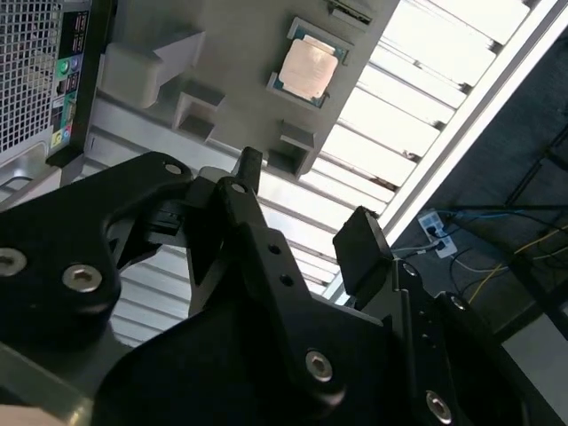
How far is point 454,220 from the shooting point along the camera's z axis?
1.326 m

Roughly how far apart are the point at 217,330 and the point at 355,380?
3.0cm

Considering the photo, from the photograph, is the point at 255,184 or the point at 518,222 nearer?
the point at 255,184

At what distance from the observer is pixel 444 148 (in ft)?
1.183

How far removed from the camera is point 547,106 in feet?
3.722

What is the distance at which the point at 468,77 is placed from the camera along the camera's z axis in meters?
0.325

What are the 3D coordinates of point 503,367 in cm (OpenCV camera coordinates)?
(5.7, 4.1, 9.0)

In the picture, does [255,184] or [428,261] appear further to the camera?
[428,261]

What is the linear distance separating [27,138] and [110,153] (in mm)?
100

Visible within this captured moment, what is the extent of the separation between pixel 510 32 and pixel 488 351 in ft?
1.055

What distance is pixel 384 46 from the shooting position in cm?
31.3

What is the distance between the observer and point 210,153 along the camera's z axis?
375 millimetres

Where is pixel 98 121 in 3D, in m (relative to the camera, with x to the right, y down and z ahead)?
(-0.190, -0.093, 0.359)

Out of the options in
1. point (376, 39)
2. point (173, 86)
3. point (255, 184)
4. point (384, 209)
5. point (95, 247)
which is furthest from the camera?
point (384, 209)

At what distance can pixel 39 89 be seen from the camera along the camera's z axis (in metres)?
0.270

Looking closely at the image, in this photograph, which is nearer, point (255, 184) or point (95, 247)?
point (95, 247)

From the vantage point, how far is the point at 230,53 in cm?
31.6

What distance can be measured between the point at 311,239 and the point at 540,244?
1.388 m

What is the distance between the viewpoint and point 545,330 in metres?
1.523

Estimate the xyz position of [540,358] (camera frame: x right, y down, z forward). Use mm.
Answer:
(1115, 639, 1500)

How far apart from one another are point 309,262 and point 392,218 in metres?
0.116

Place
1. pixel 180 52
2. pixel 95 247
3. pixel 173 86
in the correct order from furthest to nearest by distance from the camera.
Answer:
1. pixel 173 86
2. pixel 180 52
3. pixel 95 247

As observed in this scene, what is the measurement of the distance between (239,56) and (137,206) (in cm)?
26.8
